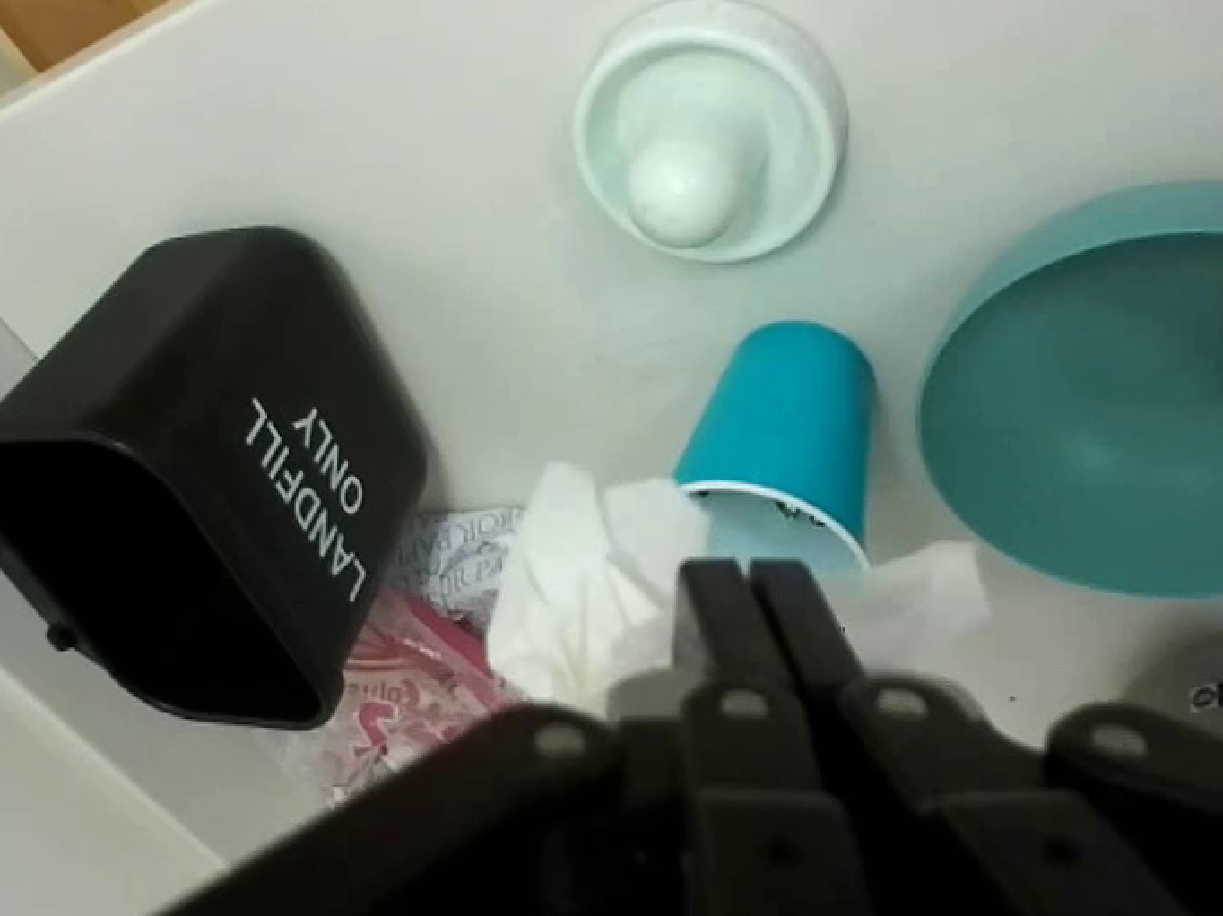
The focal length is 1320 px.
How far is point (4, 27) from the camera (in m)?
0.70
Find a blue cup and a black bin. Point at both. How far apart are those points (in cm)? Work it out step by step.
Blue cup: pixel (788, 420), depth ≈ 49.5 cm
Black bin: pixel (259, 377), depth ≈ 56.5 cm
Offset in the image plane ≈ 21.3 cm
Depth offset = 56.5 - 49.5 = 7.0 cm
Total distance = sqrt(offset in the image plane^2 + depth offset^2) = sqrt(21.3^2 + 7.0^2) = 22.4 cm
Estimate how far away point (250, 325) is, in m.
0.56
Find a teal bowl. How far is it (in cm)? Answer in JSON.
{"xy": [1191, 413], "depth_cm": 51.5}
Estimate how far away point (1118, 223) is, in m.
0.42
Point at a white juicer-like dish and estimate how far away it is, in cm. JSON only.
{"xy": [716, 126], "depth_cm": 46.5}
